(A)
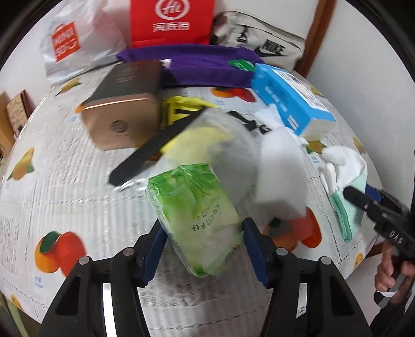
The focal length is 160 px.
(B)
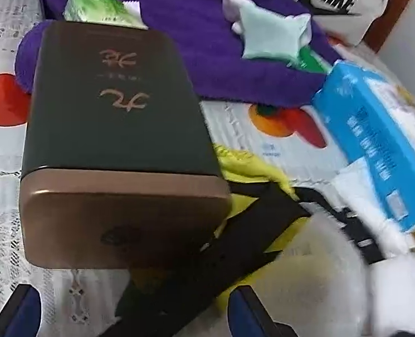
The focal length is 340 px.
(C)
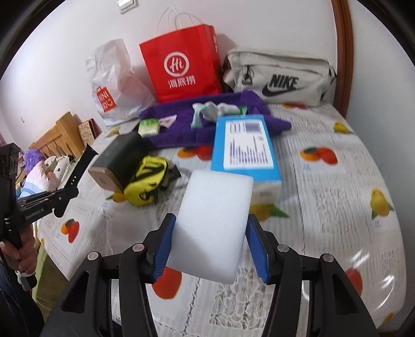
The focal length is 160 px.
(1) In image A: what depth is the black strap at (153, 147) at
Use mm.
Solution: roughly 145mm
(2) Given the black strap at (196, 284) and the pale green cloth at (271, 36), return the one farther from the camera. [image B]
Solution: the pale green cloth
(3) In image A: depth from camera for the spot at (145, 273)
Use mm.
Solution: roughly 65mm
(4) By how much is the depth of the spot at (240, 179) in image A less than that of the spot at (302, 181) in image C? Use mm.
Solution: 76mm
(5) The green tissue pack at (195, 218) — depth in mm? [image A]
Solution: roughly 97mm
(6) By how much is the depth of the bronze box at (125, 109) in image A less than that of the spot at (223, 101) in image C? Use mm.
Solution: 329mm
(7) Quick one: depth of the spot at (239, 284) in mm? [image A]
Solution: roughly 112mm
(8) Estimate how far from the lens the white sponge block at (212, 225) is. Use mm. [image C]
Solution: roughly 105mm
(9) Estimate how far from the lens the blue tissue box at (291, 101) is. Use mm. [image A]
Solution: roughly 189mm
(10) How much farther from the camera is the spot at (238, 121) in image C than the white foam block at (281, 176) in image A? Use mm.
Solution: 146mm
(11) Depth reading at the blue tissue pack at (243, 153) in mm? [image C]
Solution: roughly 212mm
